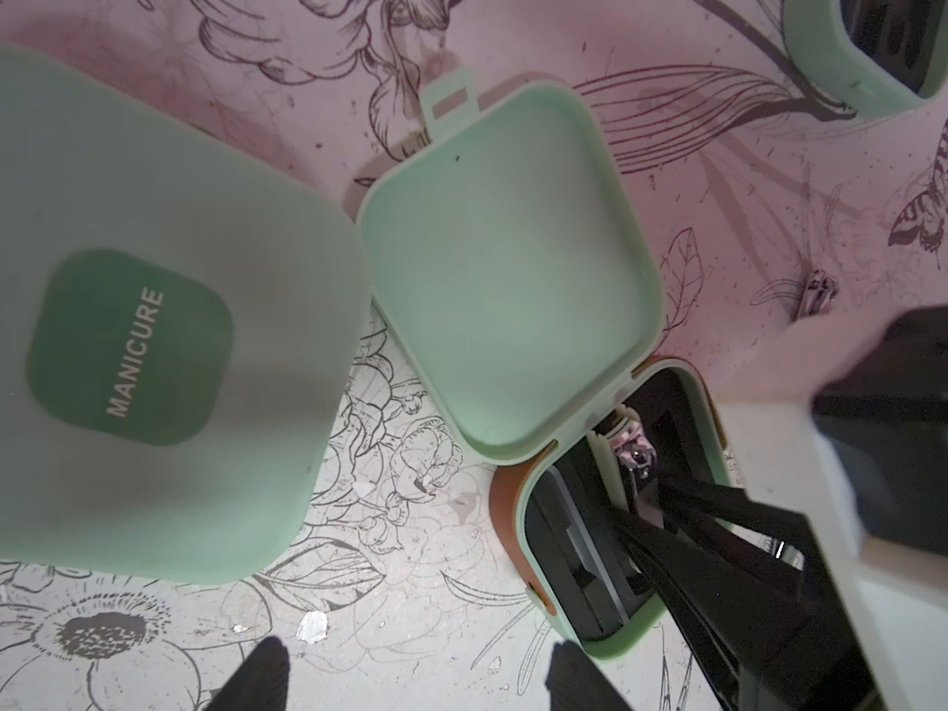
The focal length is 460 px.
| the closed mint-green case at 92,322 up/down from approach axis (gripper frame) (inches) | up 2.2 |
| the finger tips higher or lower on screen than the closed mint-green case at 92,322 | lower |
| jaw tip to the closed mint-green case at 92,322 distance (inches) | 4.1 |
